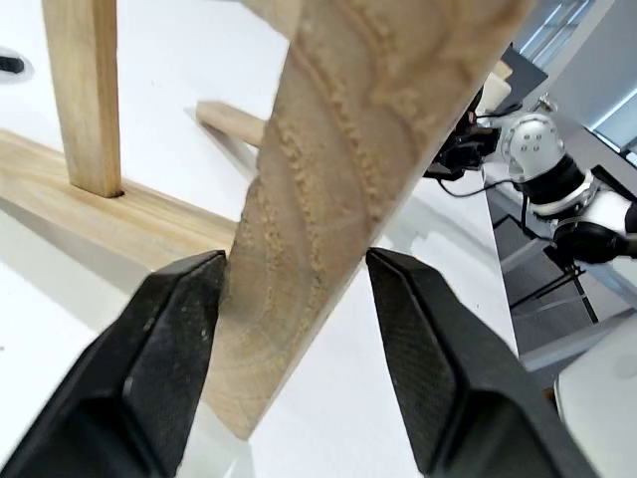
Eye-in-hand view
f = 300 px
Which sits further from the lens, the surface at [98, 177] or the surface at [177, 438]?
The surface at [98, 177].
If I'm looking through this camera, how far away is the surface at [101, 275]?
18.1 cm.
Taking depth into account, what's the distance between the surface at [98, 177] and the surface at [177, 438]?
12.0 cm.
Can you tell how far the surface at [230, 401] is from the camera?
13.2 cm.
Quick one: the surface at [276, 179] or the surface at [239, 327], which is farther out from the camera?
The surface at [239, 327].
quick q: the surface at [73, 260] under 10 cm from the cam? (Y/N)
N.
